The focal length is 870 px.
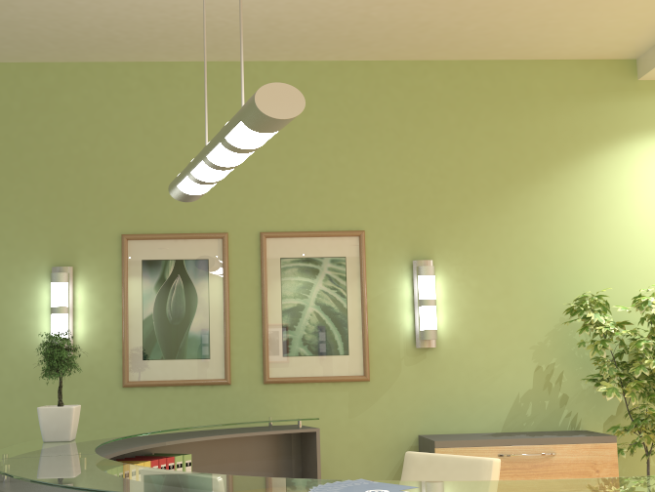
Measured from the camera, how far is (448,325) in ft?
19.0

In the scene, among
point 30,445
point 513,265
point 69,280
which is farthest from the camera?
point 513,265

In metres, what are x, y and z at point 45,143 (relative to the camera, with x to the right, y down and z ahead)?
(-1.86, -0.67, 5.65)

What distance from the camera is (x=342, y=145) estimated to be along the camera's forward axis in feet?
19.3

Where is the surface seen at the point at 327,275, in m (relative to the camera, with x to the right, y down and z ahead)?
(0.00, 0.20, 5.74)

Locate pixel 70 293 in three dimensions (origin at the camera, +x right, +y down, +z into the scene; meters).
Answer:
(-1.66, 0.31, 5.51)

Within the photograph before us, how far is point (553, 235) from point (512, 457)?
62.0 inches

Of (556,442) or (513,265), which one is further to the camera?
(513,265)

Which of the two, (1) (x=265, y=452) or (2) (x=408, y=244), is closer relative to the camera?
(1) (x=265, y=452)

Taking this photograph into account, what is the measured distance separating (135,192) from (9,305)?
109 cm

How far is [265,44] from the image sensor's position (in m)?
5.60

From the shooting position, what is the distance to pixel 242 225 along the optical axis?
572 cm

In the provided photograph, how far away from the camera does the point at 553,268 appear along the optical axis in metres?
5.92

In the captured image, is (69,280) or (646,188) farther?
(646,188)

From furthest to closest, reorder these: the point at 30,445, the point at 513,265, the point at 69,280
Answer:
the point at 513,265, the point at 69,280, the point at 30,445

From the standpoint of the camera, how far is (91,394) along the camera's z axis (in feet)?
17.9

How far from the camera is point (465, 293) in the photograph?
5830mm

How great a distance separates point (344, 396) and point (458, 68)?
2.36m

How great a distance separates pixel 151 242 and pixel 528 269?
2.52m

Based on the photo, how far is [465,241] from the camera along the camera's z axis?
231 inches

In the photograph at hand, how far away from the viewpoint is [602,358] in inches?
215

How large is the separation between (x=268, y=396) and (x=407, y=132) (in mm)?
2007

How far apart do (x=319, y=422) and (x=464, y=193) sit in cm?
181
